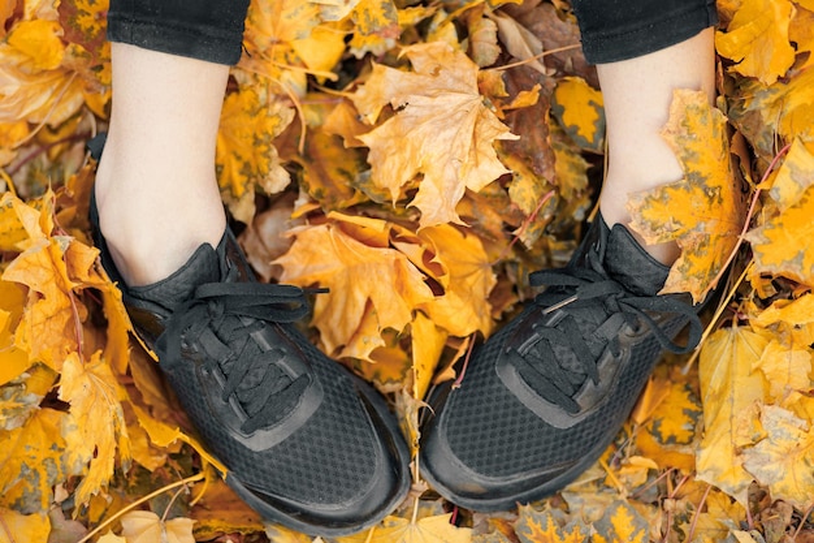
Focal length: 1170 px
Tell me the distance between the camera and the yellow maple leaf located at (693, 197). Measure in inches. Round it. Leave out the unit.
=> 26
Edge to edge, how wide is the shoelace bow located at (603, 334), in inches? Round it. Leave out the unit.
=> 4
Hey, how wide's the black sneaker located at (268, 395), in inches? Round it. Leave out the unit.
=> 3
